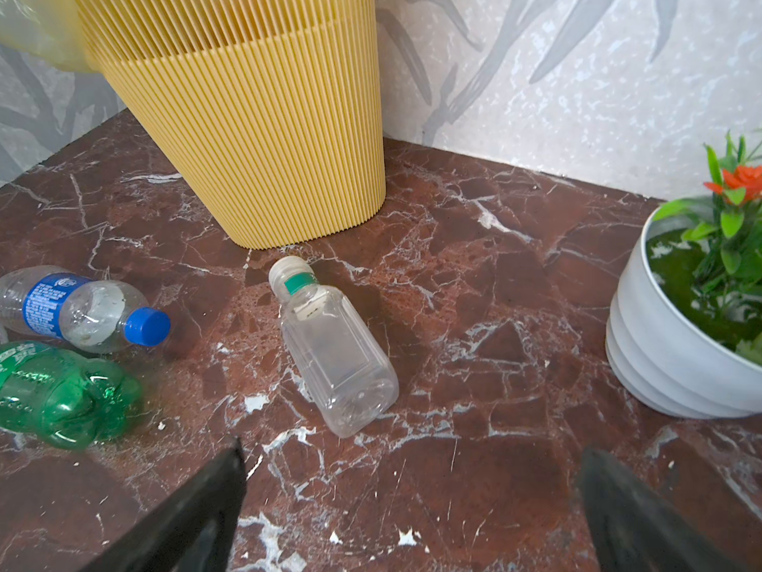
**Question:** Which way, left or right, should the blue-label bottle seen at x=74, y=309 be dragged across the image to reach the white flower pot seen at x=673, y=341?
**Answer:** Right.

**Question:** To reach the white flower pot seen at x=673, y=341, does the green bottle seen at x=47, y=388 need to go left or right, judging by the image?
**Answer:** Right.

**Question:** Which horizontal direction in the frame leads the yellow ribbed bin seen at x=248, y=92 to the blue-label bottle seen at x=74, y=309?
**Answer:** Left.

